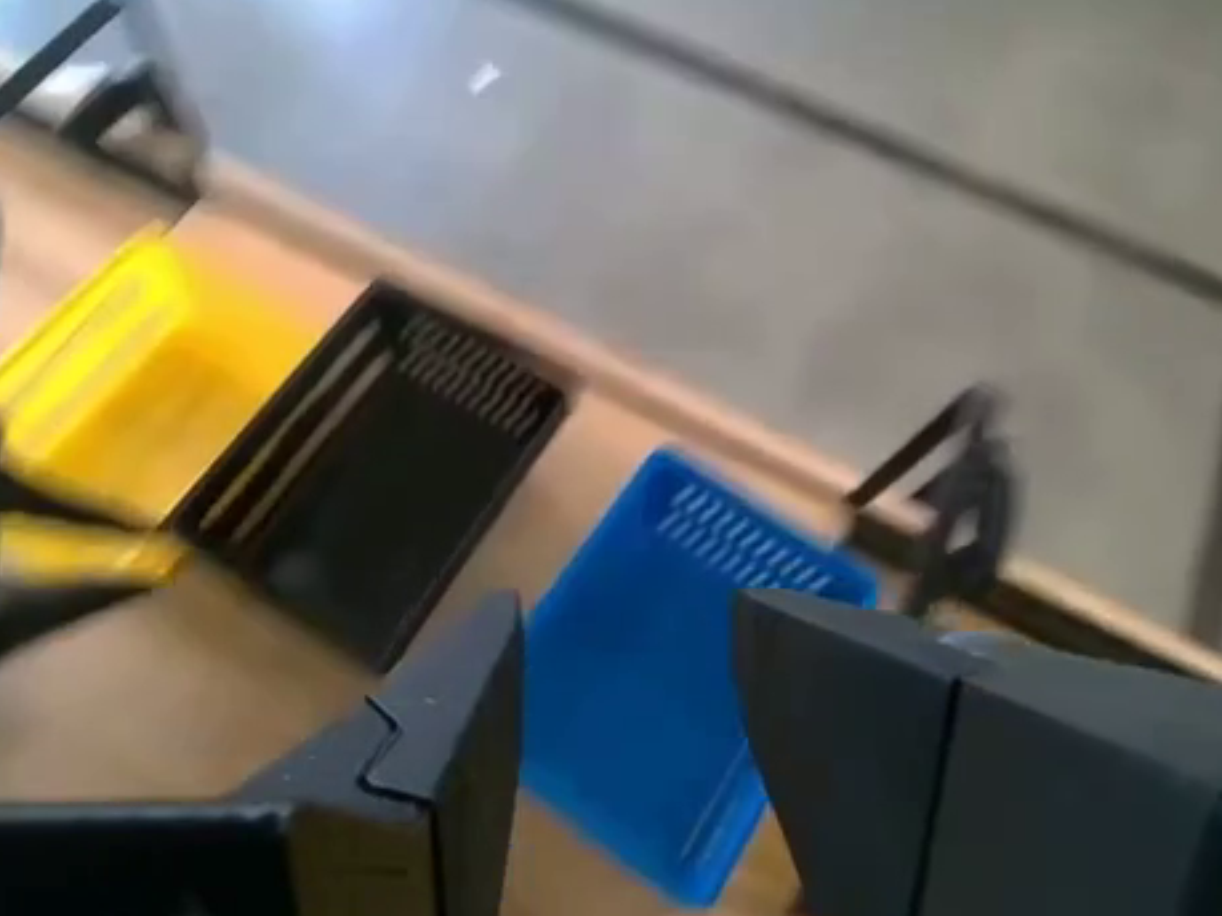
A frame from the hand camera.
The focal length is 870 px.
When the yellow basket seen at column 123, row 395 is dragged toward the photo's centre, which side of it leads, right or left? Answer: Right.
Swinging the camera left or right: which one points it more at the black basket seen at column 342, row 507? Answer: Left.
